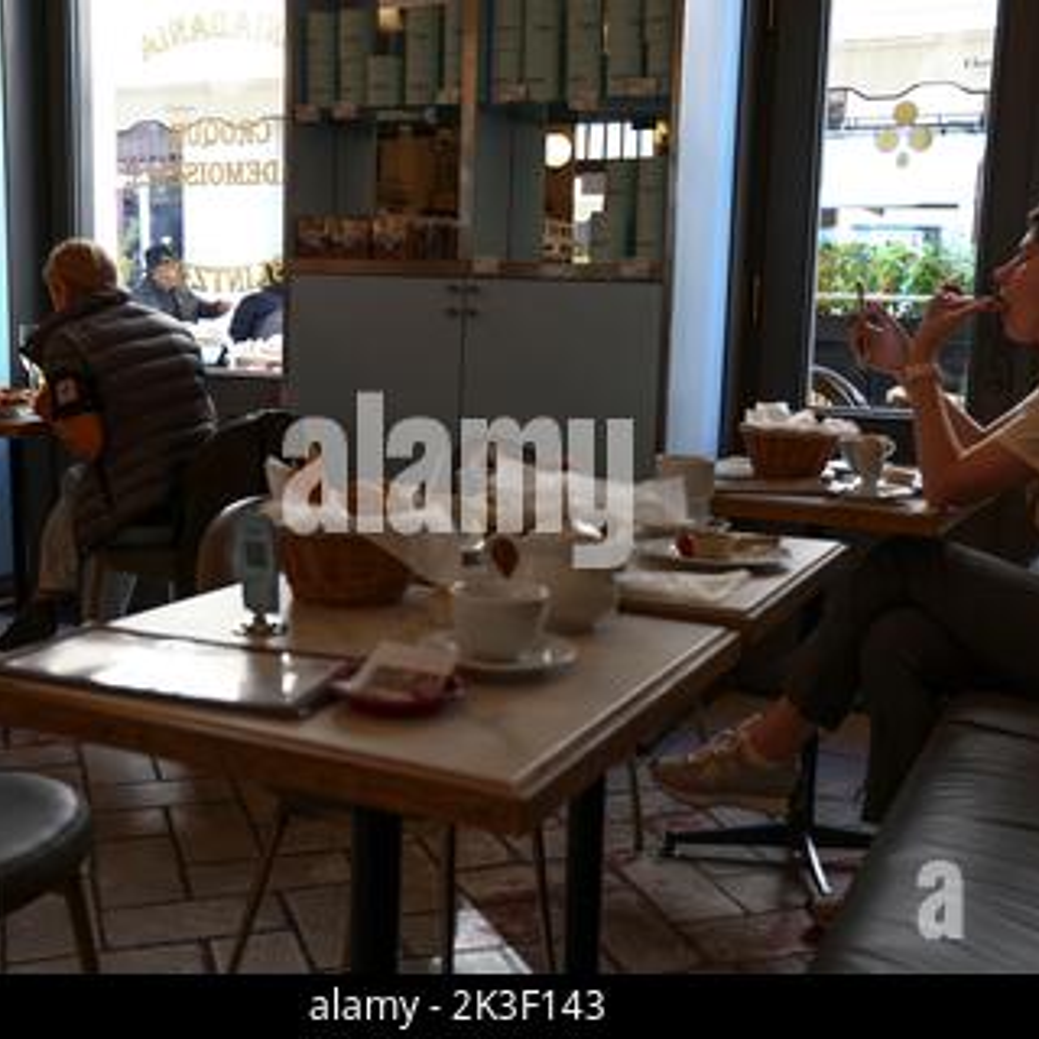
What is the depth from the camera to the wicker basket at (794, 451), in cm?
263.9
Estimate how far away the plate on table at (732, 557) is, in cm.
187.4
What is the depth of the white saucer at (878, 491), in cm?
250.2
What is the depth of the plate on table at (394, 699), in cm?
119.6
